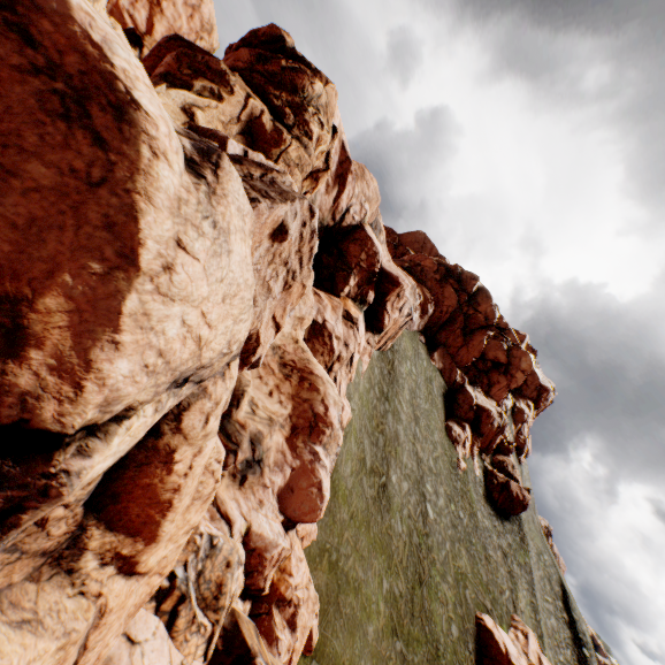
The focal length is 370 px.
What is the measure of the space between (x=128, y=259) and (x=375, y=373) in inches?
1110

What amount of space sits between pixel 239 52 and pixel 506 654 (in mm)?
44061

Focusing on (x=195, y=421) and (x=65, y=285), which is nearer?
(x=65, y=285)

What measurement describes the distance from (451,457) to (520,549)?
16648 mm

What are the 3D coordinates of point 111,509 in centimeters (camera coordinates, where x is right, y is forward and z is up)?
(-295, 505, -236)

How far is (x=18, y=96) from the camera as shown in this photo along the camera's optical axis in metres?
2.84

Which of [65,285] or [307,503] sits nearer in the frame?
[65,285]

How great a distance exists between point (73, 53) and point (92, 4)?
59.3 m

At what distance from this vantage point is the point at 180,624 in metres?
8.85

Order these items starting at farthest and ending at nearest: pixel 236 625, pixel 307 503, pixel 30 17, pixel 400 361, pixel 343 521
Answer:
1. pixel 400 361
2. pixel 343 521
3. pixel 307 503
4. pixel 236 625
5. pixel 30 17

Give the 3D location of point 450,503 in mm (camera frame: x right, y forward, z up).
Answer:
(12385, 38040, -17808)

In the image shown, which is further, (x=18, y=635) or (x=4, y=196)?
(x=18, y=635)

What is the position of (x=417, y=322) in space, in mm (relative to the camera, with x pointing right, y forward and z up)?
(10260, 43899, 1192)

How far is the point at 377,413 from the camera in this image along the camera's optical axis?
29.1m

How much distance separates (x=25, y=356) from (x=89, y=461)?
94 centimetres

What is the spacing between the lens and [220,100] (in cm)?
1236

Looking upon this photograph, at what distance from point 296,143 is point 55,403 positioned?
14.7m

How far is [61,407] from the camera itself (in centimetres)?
283

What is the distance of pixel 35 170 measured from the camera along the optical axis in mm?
2761

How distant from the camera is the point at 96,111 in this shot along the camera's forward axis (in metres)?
2.99

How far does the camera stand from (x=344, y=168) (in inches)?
899

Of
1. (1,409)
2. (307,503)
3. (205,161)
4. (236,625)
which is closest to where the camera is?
(1,409)

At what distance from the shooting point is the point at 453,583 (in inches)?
1251
